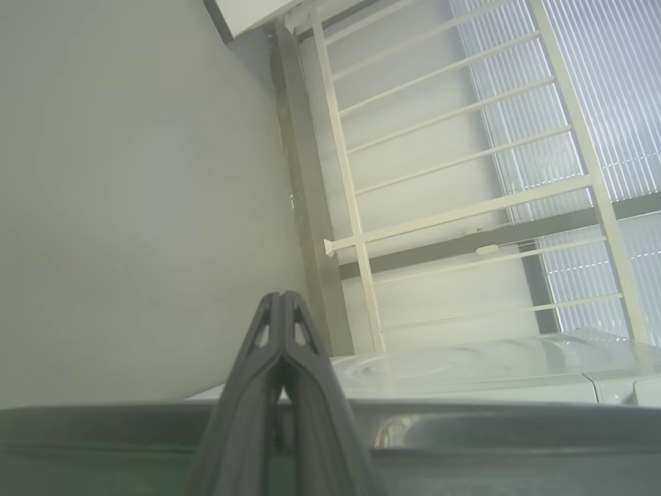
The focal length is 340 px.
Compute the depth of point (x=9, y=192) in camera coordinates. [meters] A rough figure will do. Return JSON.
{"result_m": 0.41}
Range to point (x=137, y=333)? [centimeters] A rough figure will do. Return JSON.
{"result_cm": 59}
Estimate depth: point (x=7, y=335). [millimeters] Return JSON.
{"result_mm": 387}
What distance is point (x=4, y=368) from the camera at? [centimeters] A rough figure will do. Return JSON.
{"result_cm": 38}
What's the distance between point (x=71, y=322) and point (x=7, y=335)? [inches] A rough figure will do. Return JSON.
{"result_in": 4}
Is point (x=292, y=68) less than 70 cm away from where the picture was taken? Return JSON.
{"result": false}
